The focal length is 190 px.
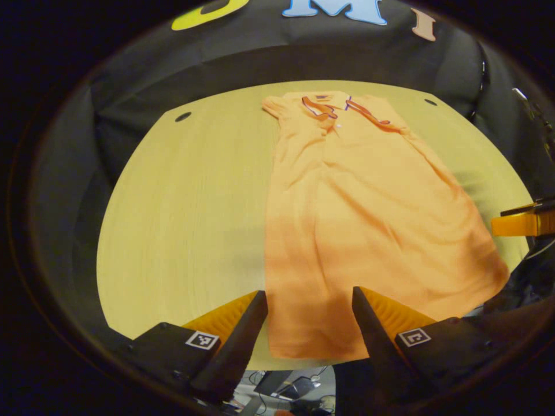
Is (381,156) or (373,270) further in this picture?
(381,156)

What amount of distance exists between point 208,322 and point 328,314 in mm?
113

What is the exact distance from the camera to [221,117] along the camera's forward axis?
40.7 centimetres

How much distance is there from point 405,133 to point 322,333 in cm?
42.3

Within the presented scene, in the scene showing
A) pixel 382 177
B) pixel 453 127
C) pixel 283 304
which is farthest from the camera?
pixel 453 127

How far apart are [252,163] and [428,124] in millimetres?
470

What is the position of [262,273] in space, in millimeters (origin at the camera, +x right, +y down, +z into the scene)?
(-17, 76, 179)

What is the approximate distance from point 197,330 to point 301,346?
0.111 metres

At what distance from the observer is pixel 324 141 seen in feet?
0.927

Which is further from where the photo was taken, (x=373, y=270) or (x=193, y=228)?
(x=193, y=228)

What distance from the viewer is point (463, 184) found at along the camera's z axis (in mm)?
205

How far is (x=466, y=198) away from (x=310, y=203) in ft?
0.902

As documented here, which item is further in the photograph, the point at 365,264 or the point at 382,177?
the point at 382,177

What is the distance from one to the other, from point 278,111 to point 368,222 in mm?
341

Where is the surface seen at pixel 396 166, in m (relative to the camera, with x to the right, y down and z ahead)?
(0.187, -0.080, 0.245)

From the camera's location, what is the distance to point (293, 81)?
0.516 meters

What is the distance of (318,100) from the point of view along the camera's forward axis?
0.384m

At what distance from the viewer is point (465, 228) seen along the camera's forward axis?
0.160 m

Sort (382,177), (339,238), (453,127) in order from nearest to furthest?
(339,238), (382,177), (453,127)

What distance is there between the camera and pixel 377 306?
9.5 centimetres

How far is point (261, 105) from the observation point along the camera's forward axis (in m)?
0.416

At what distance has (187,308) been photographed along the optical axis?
0.163m

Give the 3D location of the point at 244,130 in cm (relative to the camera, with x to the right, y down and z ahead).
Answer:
(-7.3, -17.7, 34.4)
